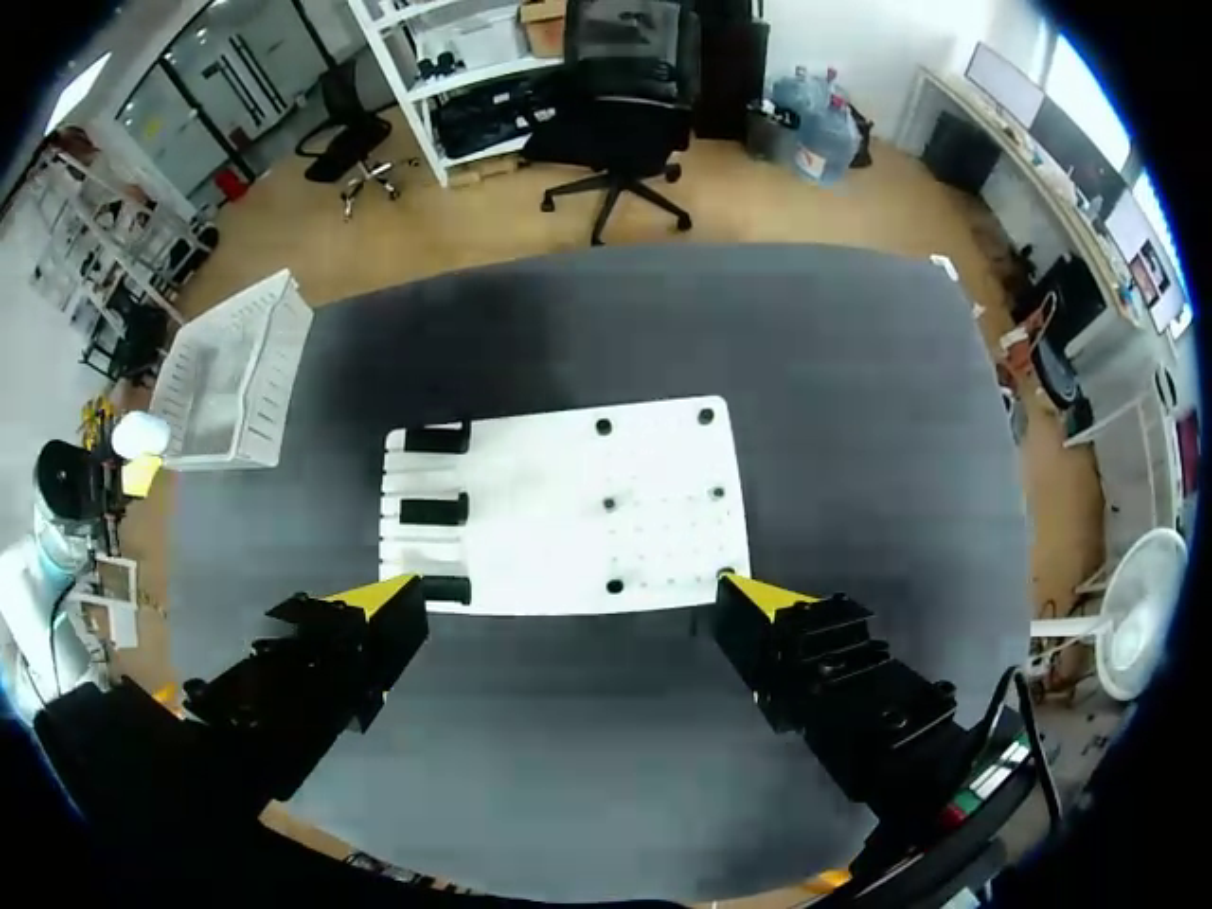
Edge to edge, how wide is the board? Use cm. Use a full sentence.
The estimated width of the board is 15.8 cm.
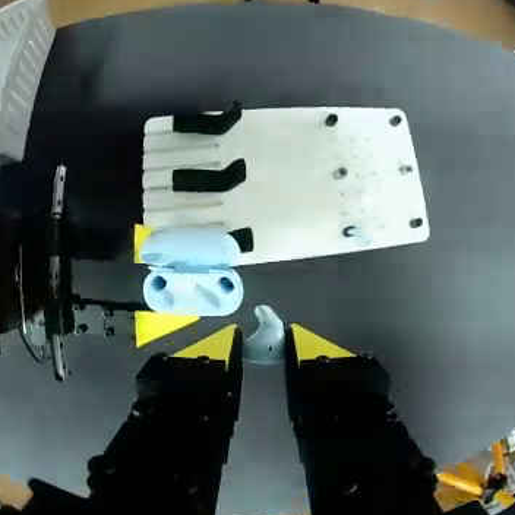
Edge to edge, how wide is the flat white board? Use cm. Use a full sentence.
The estimated width of the flat white board is 15.9 cm.
